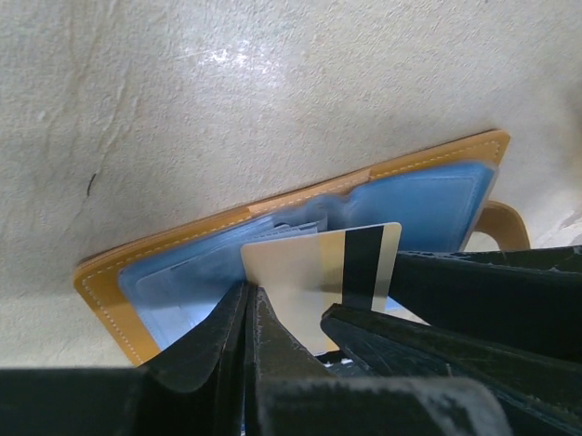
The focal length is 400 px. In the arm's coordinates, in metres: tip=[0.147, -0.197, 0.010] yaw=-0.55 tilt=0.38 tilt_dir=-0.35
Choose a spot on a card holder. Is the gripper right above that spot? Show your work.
Card holder: pixel (253, 220)
Spot straight below the gripper: (240, 275)
Error right in the image: about 0.005 m
Error up in the image: about 0.031 m
Image right, in the arm's axes = (cos(yaw), sin(yaw)) = (cos(-0.55), sin(-0.55)) = (0.853, -0.523)
Image up, in the arm's axes = (-sin(yaw), cos(yaw)) = (0.523, 0.853)
Move = error right * image right + error up * image up = 0.005 * (0.853, -0.523) + 0.031 * (0.523, 0.853) = (0.020, 0.024) m
Goal = tip + move = (0.147, -0.197) + (0.020, 0.024) = (0.167, -0.173) m
Distance to move = sqrt(0.020^2 + 0.024^2) = 0.031 m
Lined up (within 0.02 m)? 0.031 >= 0.02, so no
